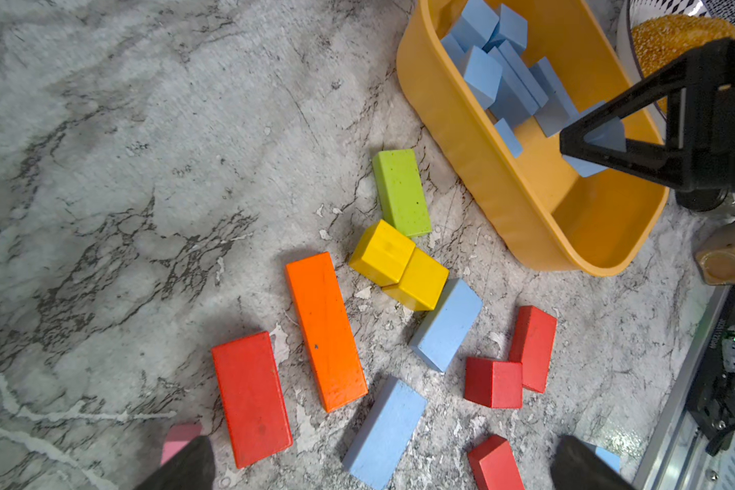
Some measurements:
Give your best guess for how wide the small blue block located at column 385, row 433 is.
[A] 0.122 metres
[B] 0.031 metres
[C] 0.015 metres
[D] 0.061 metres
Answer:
B
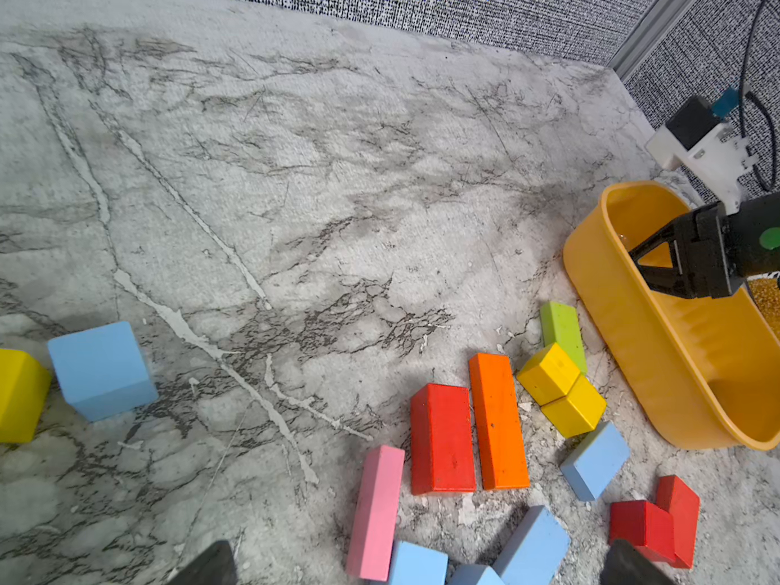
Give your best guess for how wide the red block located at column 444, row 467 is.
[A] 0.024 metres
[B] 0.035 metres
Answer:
B
